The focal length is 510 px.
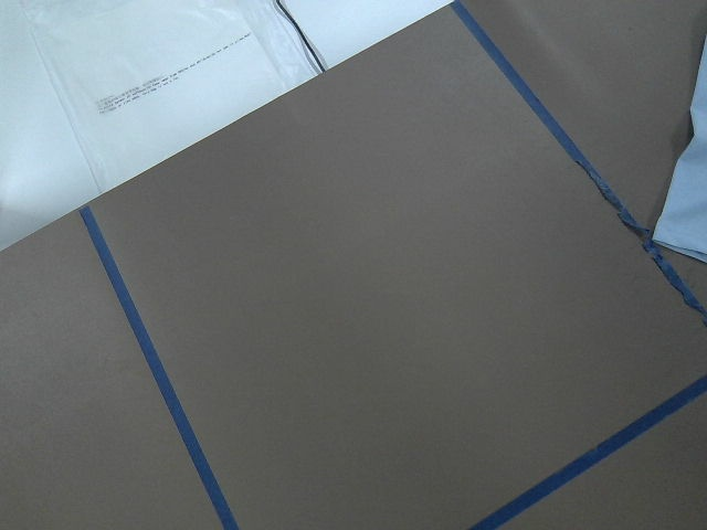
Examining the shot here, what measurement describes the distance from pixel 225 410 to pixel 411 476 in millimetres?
156

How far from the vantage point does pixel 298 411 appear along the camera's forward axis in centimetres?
41.2

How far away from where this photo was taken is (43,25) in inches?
25.65

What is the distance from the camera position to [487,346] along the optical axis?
416 mm

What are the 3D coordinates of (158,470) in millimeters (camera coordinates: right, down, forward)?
(-155, 161, 407)

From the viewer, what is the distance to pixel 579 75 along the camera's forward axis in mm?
471

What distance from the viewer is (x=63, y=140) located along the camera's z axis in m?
0.608

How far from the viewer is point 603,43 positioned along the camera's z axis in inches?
18.81

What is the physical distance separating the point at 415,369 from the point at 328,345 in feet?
0.242

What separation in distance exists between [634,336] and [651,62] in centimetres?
25.6

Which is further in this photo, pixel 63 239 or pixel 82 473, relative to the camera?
pixel 63 239

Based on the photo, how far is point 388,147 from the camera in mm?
465

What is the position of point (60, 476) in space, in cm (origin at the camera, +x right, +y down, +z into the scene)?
(-23.5, 16.7, 41.0)

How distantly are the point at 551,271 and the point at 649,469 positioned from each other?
166 mm

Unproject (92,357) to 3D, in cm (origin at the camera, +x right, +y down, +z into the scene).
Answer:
(-22.1, 7.5, 43.4)

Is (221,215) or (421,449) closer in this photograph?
(421,449)

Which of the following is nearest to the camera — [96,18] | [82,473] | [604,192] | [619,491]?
[619,491]

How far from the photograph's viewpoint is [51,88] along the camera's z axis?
628mm

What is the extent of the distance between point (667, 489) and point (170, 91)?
0.634m

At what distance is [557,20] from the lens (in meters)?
0.487

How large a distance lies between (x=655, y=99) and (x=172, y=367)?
484 mm

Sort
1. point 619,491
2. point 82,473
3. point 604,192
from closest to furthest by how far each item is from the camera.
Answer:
point 619,491 → point 82,473 → point 604,192

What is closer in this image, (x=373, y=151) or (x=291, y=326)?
(x=291, y=326)
